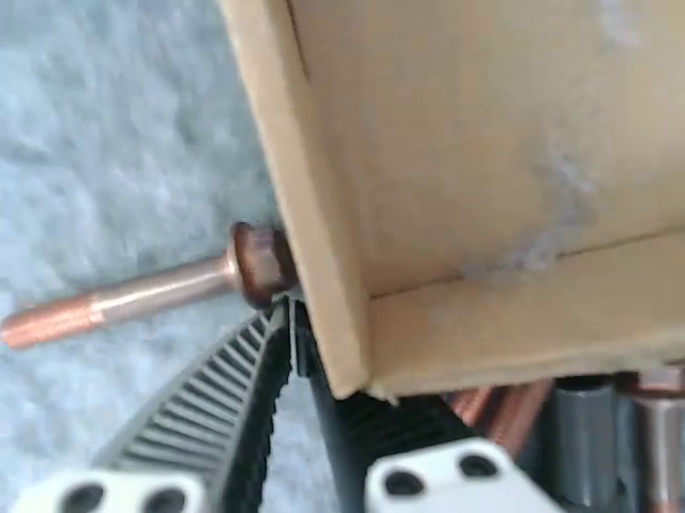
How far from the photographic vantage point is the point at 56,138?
0.12m

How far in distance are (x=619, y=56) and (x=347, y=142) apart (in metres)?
0.07

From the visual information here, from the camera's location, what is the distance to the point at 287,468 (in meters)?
0.14

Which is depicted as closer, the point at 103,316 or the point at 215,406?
the point at 215,406

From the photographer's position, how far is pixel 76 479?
0.07m

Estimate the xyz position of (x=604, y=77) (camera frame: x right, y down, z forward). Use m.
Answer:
(0.060, -0.042, 0.111)

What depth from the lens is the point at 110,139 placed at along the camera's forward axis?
0.12 meters

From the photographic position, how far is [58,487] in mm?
70

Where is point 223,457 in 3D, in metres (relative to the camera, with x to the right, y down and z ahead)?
(-0.019, 0.032, 0.079)

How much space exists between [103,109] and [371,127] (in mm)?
66

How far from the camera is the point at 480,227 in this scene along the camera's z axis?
121mm

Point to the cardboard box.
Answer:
(321, 257)

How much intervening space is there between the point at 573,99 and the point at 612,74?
0.033ft

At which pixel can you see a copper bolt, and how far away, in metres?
[162,294], 0.123 metres

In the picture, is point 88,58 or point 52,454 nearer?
point 88,58

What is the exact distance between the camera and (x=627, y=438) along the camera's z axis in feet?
0.42

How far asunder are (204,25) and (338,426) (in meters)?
0.09

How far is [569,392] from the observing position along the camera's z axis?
0.12 m
